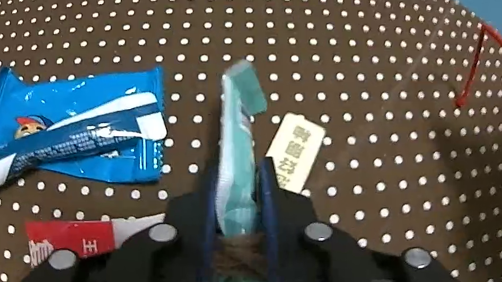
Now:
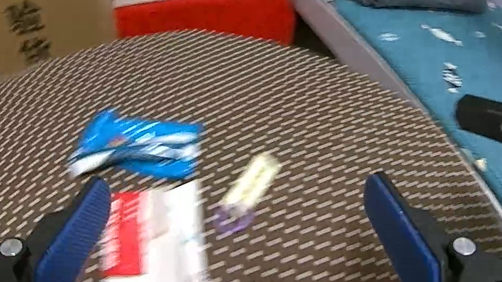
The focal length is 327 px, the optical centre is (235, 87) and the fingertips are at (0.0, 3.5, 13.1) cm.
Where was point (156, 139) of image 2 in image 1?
[89, 113]
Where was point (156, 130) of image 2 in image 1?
[89, 95]
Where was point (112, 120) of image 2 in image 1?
[18, 89]
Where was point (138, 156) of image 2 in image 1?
[62, 151]
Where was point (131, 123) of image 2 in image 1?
[48, 87]
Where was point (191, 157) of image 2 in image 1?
[154, 138]
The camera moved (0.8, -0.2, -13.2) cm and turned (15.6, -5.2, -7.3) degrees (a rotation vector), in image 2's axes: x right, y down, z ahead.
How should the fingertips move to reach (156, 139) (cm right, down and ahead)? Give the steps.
Same point in image 1: (89, 113)
Lens distortion: too large to triangulate
Depth ≈ 26.2 cm
Right of the camera ≈ -6.5 cm
Down from the camera ≈ 4.3 cm
From the fingertips = (right, down, depth) − fingertips = (-6.5, 4.3, 26.2) − (0.0, 3.5, 13.1) = (-6.5, 0.8, 13.1) cm
Would the fingertips close on that exact spot? no
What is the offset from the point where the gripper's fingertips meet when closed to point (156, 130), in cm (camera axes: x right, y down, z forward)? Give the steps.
Same point in image 1: (89, 95)
Lens distortion: too large to triangulate
Depth ≈ 27.0 cm
Right of the camera ≈ -6.7 cm
Down from the camera ≈ 3.6 cm
From the fingertips = (right, down, depth) − fingertips = (-6.7, 3.6, 27.0) − (0.0, 3.5, 13.1) = (-6.7, 0.1, 13.9) cm
Would the fingertips close on that exact spot? no
